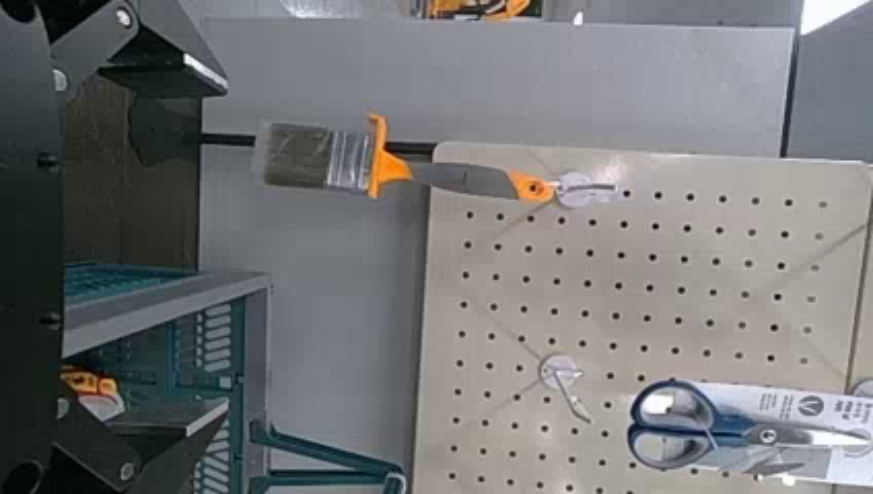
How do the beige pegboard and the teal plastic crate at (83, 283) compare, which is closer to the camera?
The teal plastic crate
